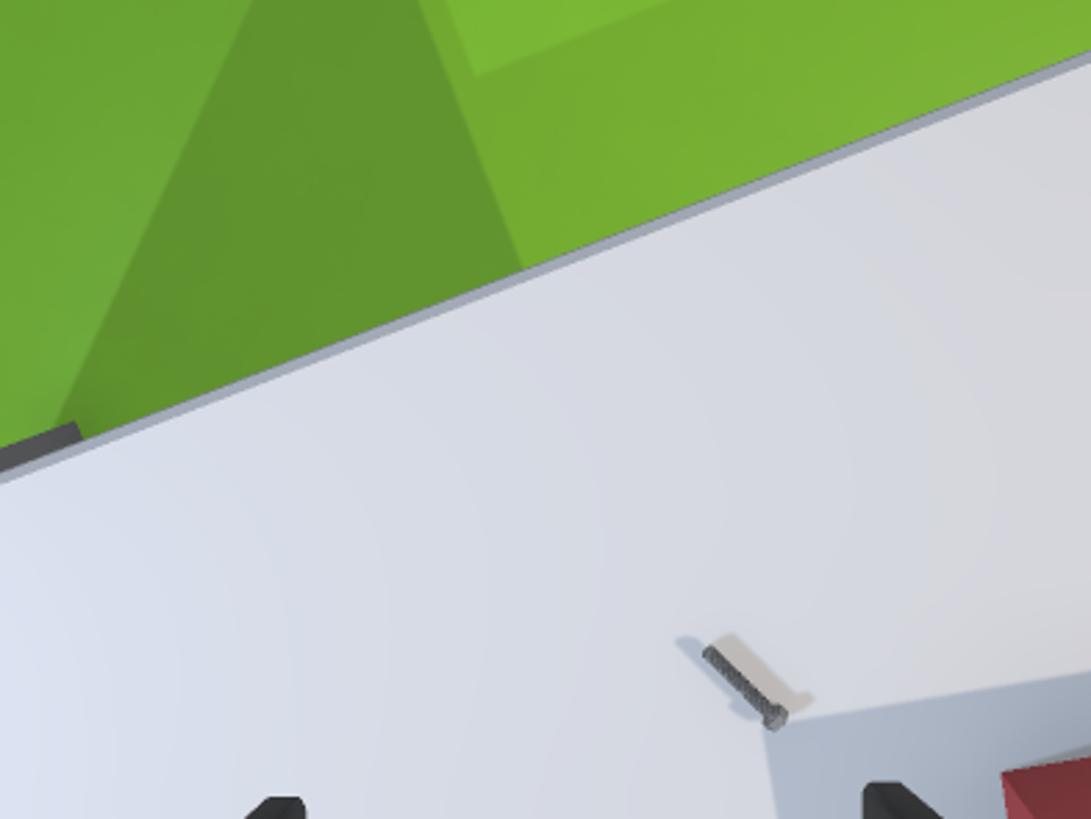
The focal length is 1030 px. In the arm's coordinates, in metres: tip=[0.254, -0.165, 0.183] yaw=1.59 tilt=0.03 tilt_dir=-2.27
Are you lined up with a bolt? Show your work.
Bolt: pixel (748, 689)
Spot straight below the gripper: (592, 570)
Offset right in the image ≈ 0.029 m
Offset up in the image ≈ -0.023 m
Image right, in the arm's axes = (cos(yaw), sin(yaw)) = (cos(1.59), sin(1.59)) = (-0.019, 1.000)
Image up, in the arm's axes = (-sin(yaw), cos(yaw)) = (-1.000, -0.019)
Move = offset right × image right + offset up × image up = 0.029 × (-0.019, 1.000) + (-0.023) × (-1.000, -0.019) = (0.022, 0.029) m
New position = tip + move = (0.254, -0.165) + (0.022, 0.029) = (0.276, -0.136) m
Length of the move = √(0.022² + 0.029²) = 0.036 m
Lined up (within 0.02 m)? 0.036 ≥ 0.02, so no
